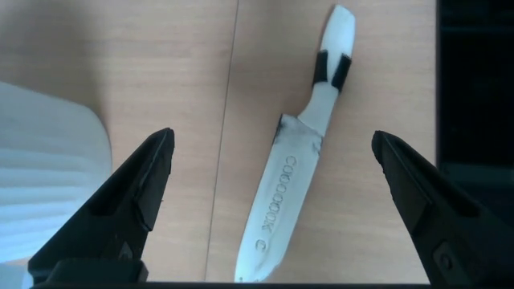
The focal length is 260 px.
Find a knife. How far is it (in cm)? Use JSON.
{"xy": [295, 181], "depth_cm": 22.2}
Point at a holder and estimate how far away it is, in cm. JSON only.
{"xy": [40, 185], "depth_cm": 22.0}
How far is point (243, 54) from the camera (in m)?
0.257
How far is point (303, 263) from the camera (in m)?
0.211
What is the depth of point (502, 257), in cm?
6.2
